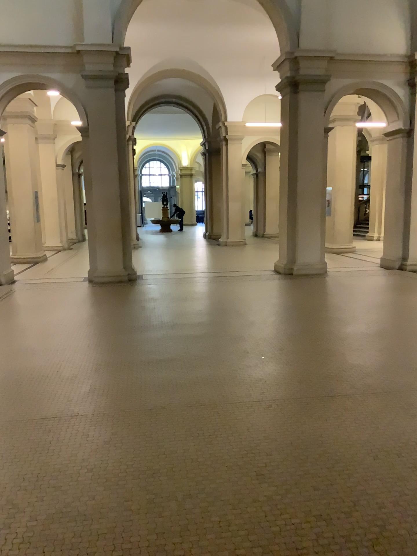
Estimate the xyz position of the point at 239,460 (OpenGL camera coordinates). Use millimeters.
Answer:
(191, -1148, -2805)

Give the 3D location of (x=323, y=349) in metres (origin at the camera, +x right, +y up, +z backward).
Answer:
(1.19, -0.80, -4.74)

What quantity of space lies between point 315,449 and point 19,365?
294 cm

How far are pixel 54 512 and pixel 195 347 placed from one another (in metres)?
2.65

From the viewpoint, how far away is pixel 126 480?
8.57 feet

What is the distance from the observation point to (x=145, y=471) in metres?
2.69

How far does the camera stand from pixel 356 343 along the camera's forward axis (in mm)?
4871

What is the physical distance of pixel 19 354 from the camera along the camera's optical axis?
474 cm

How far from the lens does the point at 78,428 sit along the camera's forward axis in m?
3.23

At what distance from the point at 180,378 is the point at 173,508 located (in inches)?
70.2

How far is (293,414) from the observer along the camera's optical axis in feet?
11.1

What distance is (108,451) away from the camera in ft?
9.54

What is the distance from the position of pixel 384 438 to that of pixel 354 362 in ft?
4.60

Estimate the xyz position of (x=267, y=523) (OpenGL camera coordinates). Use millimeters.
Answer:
(291, -1231, -2256)

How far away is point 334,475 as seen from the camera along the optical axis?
103 inches

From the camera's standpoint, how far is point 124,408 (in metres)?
3.54

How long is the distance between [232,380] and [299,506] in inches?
68.3
